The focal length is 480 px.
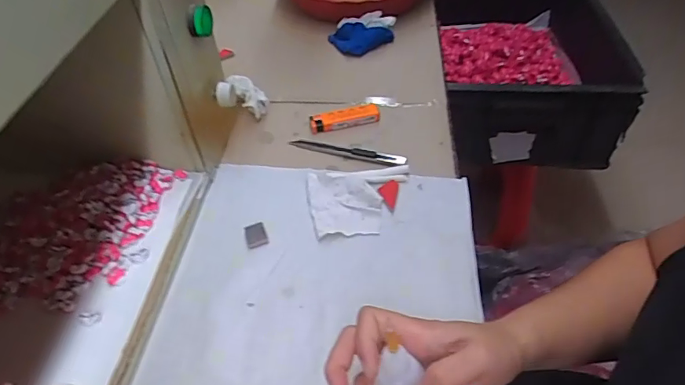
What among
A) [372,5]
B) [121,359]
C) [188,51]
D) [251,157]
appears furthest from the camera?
[372,5]

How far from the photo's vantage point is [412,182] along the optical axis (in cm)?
48.1

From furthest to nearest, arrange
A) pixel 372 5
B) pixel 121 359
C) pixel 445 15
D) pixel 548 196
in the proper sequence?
pixel 548 196, pixel 445 15, pixel 372 5, pixel 121 359

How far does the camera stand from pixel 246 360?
0.363 m

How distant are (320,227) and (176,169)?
16.0 cm

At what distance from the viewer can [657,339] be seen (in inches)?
11.80

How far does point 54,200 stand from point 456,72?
72.3 cm

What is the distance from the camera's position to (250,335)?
1.240 ft

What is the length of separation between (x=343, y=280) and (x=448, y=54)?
26.68 inches

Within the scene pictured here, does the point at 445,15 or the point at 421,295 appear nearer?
the point at 421,295

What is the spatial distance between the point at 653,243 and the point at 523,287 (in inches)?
28.34

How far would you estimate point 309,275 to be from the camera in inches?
16.23

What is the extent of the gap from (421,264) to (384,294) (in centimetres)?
4.5

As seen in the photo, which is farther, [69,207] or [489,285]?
[489,285]

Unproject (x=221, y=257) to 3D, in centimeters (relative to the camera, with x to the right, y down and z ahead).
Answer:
(-11.0, 5.9, 43.1)

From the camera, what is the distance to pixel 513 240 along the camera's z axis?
1.094m

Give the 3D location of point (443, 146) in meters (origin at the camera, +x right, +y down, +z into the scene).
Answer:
(0.110, -0.050, 0.521)

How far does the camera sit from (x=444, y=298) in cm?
39.1

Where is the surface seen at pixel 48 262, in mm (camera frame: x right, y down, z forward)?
(-241, 58, 391)

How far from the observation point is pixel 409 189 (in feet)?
1.561

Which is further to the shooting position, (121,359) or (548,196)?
(548,196)

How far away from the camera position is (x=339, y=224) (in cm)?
44.7

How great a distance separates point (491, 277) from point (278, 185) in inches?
29.55
